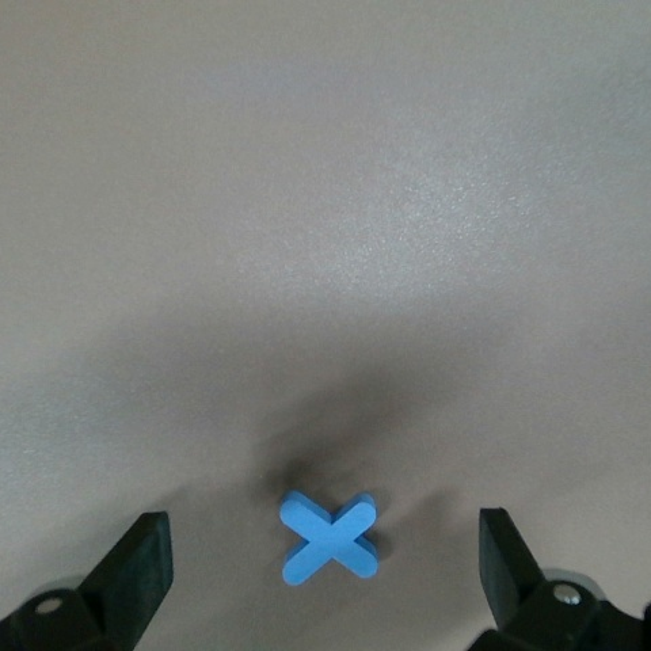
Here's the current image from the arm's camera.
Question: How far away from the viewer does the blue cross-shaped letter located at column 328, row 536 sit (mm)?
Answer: approx. 169 millimeters

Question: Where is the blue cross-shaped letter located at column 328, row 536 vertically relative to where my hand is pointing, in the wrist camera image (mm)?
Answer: 8 millimeters down

